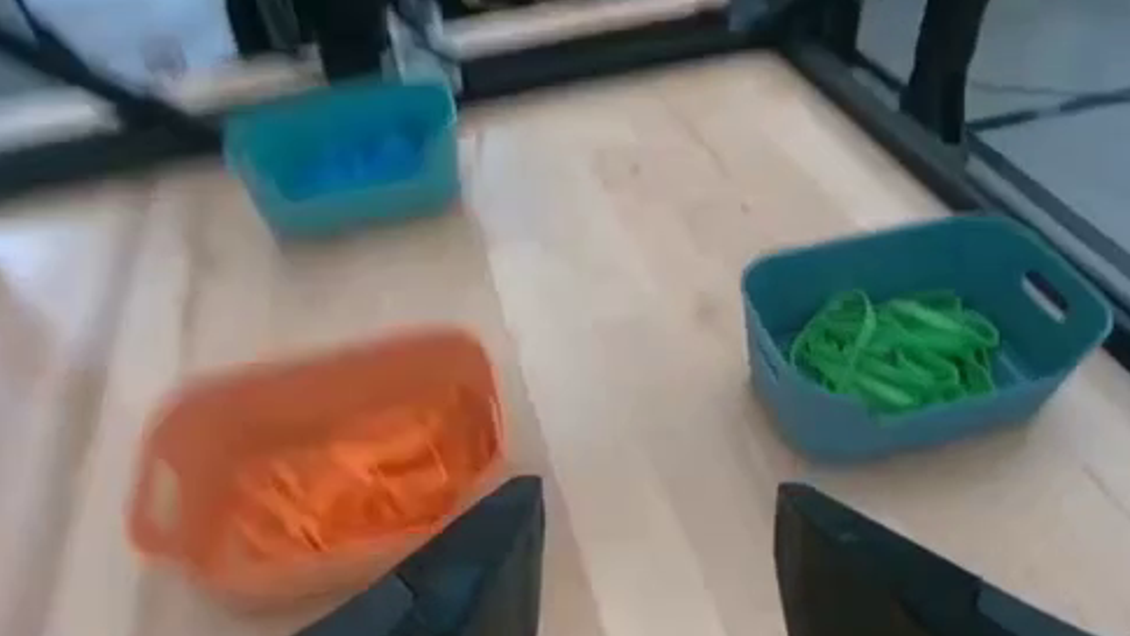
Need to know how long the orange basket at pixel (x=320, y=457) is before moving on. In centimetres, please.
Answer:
Around 15.5 centimeters.
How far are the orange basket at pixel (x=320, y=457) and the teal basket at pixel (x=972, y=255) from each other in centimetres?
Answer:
Around 34.6 centimeters.
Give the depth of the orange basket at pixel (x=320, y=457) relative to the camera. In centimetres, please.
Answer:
Around 35.7 centimeters.
